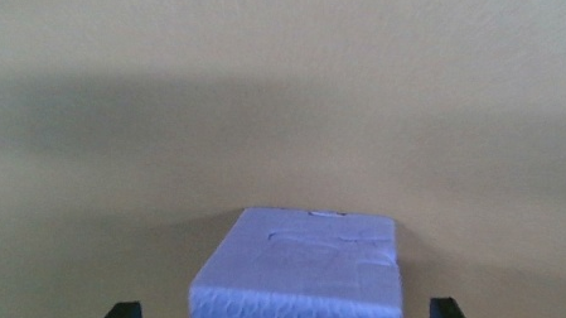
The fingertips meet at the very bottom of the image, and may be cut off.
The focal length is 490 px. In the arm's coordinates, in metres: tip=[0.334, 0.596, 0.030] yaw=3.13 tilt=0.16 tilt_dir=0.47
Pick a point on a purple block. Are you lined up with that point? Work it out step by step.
Purple block: at (296, 297)
Spot straight below the gripper: (288, 305)
Offset right in the picture: about 0.008 m
Offset up in the picture: about 0.018 m
Picture right, in the arm's axes = (cos(yaw), sin(yaw)) = (cos(3.13), sin(3.13)) = (-1.000, 0.012)
Picture up, in the arm's axes = (-sin(yaw), cos(yaw)) = (-0.012, -1.000)
Move = offset right * picture right + offset up * picture up = 0.008 * (-1.000, 0.012) + 0.018 * (-0.012, -1.000) = (-0.008, -0.018) m
Goal = tip + move = (0.334, 0.596) + (-0.008, -0.018) = (0.326, 0.578) m
Distance to move = sqrt((-0.008)^2 + (-0.018)^2) = 0.01970 m
Lined up (within 0.02 m)? 0.01970 < 0.02, so yes
